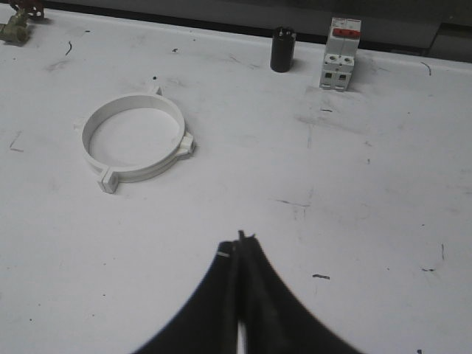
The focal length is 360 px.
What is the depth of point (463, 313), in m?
0.313
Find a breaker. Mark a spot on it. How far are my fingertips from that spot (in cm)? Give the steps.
Where the fingertips would meet: pixel (243, 268), depth ~ 11.7 cm
Breaker: pixel (344, 29), depth ~ 43.1 cm
Ahead = object depth - fingertip depth = 43.1 - 11.7 = 31.4 cm
Right of the fingertips ~ 12.8 cm
Down from the fingertips ~ -19.5 cm
Total distance = sqrt(ahead**2 + right**2 + down**2) = sqrt(31.4**2 + 12.8**2 + (-19.5)**2) = 39.1 cm
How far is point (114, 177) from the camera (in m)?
0.389
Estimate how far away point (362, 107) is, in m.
0.460
